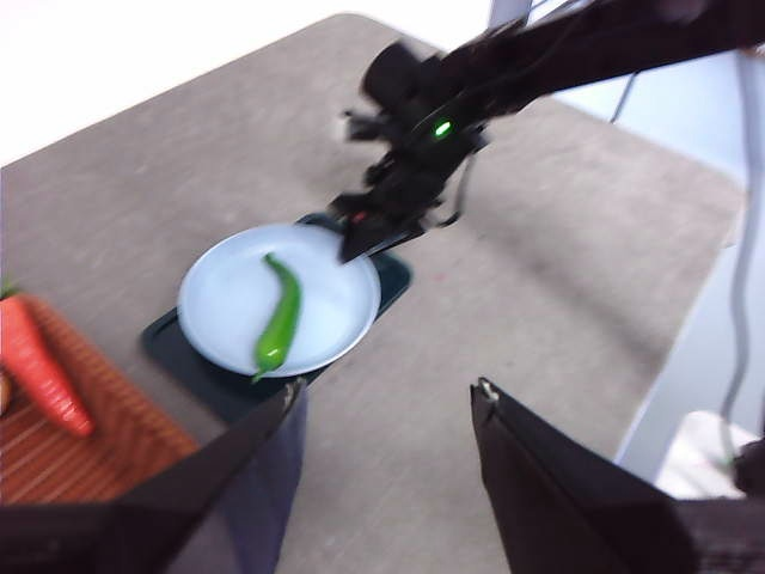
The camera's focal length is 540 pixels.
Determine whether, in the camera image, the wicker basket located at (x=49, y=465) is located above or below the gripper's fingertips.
Below.
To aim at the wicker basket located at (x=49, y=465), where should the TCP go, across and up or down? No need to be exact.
284 millimetres left / 225 millimetres down.
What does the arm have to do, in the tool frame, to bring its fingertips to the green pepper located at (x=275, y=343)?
113 millimetres left / 164 millimetres down / 361 millimetres forward.
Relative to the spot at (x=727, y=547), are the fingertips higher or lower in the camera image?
Higher.
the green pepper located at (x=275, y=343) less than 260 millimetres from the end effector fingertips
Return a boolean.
False
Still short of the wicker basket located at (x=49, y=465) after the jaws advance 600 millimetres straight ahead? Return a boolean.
False
